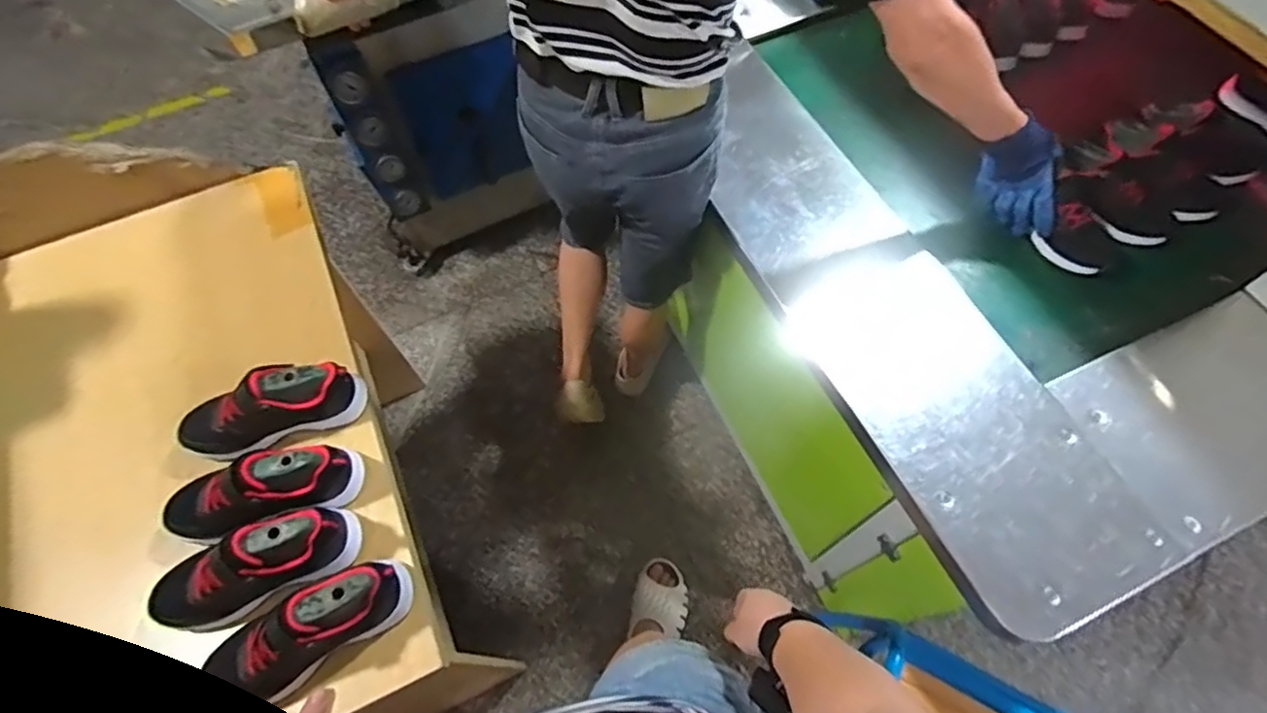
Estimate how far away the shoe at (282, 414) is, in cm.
75.4
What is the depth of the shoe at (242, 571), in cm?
67.5
